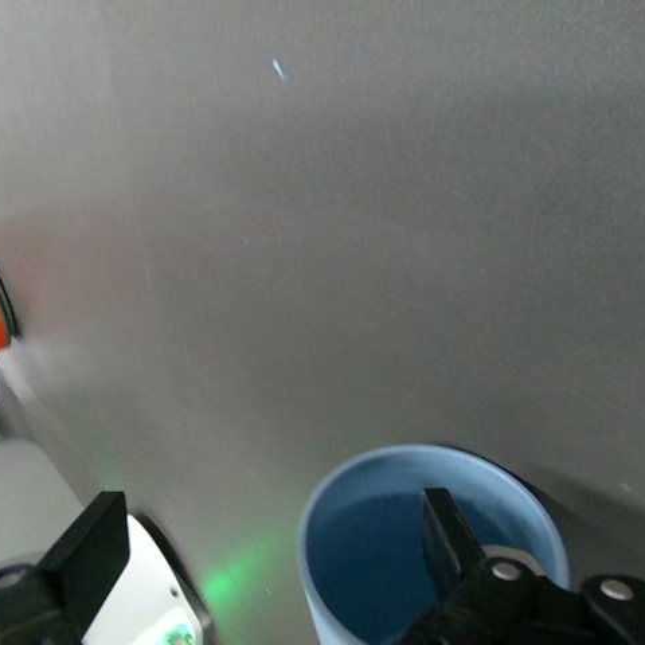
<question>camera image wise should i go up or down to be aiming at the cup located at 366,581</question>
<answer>down</answer>
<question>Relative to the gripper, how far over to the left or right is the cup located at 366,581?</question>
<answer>0.03 metres to the right</answer>
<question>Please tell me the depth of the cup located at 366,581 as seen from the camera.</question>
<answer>0.18 metres</answer>
